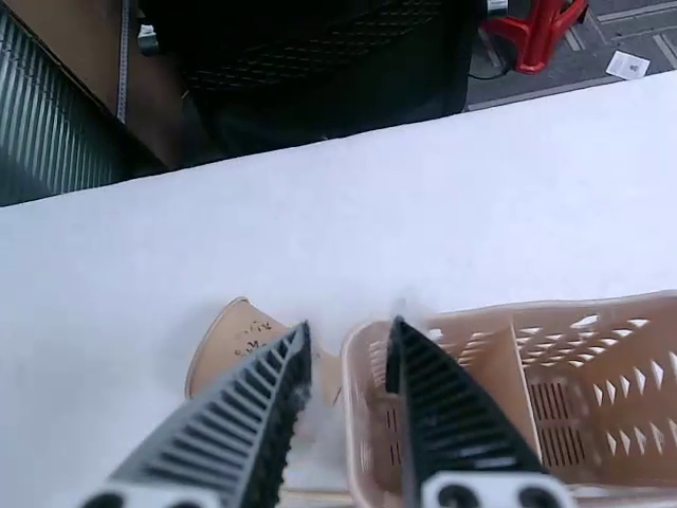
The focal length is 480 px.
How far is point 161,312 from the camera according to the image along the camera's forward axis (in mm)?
385

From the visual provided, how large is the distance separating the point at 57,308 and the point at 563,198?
418mm

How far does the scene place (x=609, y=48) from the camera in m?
1.410

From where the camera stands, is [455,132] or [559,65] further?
[559,65]

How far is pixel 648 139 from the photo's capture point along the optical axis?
0.381 m

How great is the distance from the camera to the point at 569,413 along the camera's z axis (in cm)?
31.0

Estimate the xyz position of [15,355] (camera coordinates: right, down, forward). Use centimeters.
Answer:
(-26.3, 8.0, 38.9)

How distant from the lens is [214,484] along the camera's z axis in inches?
3.15

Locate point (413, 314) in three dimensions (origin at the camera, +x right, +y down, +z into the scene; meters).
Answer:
(0.055, 0.043, 0.353)

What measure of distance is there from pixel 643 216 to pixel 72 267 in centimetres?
46.1

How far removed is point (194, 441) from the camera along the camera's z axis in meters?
0.088

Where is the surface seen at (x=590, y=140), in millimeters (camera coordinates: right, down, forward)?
(203, -94, 388)

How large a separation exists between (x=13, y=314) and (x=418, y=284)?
339 mm

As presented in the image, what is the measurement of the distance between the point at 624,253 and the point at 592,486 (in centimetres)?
16.1

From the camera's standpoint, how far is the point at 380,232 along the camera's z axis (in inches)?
15.05

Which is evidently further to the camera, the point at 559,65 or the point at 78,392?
the point at 559,65

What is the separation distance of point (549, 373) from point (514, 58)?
4.460 feet

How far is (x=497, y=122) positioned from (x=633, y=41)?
134.7 centimetres

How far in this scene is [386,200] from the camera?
392 mm

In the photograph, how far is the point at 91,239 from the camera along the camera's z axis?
1.384 ft
